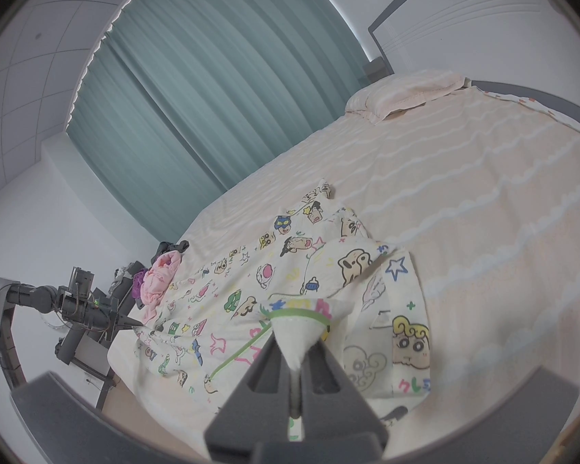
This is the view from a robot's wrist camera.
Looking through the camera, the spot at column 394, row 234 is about 206 mm away.
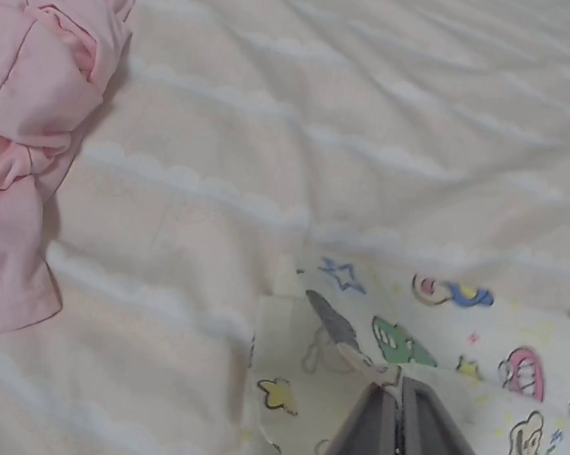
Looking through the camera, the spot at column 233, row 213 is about 215 mm away.
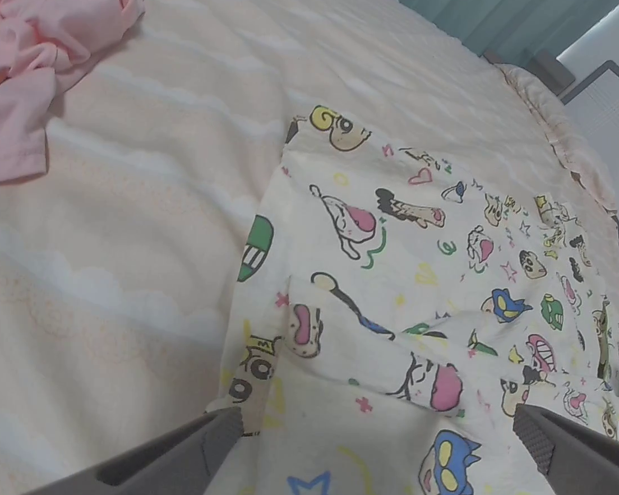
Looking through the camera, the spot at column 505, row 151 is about 398 mm away.
